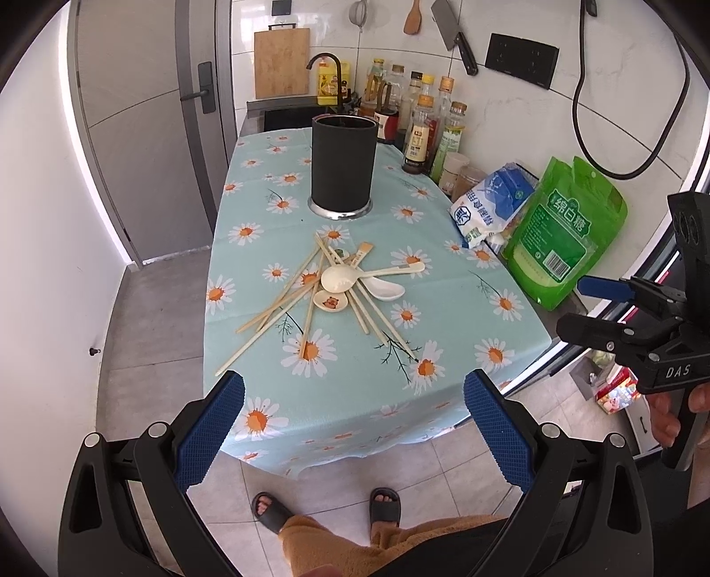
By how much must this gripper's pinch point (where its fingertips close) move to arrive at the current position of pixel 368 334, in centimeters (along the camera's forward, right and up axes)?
(19.4, 1.4, -1.0)

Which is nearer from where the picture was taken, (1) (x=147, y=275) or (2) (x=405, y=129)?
(2) (x=405, y=129)

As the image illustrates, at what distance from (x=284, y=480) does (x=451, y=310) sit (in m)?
0.985

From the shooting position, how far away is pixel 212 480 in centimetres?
83.5

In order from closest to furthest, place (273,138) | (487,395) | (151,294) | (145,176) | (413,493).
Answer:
(487,395)
(273,138)
(413,493)
(145,176)
(151,294)

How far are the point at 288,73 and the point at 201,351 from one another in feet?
4.636

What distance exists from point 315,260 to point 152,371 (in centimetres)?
127.3

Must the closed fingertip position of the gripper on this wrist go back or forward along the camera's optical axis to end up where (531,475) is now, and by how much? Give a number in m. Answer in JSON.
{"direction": "back", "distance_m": 0.076}

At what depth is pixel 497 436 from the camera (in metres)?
0.078

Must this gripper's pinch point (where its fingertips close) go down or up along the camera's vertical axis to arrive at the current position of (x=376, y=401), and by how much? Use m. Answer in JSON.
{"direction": "down", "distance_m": 0.075}

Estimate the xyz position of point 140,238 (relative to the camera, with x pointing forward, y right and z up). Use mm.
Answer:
(1341, -1402, 378)

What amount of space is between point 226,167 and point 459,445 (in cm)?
181.0

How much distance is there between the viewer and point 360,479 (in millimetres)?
927

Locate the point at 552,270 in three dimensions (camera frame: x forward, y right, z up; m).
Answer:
(0.342, 0.301, 0.040)

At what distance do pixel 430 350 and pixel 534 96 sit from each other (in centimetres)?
46.9

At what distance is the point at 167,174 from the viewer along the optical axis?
3.730 feet

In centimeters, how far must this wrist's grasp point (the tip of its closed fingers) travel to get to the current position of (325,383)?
16.5

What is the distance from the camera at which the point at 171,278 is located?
4.809 feet

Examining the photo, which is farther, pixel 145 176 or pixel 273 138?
pixel 145 176

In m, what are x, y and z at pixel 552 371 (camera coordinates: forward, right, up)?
(1.250, 1.130, -0.430)

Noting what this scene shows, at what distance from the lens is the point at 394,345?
31.9 cm

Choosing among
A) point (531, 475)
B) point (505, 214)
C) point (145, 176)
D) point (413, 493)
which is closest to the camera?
point (531, 475)

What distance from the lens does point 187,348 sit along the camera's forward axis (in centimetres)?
119.7

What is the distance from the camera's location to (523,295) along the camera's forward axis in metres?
0.386

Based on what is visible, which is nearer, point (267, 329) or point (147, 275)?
point (267, 329)

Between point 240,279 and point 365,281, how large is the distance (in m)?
0.175

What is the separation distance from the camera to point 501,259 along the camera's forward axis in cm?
44.0
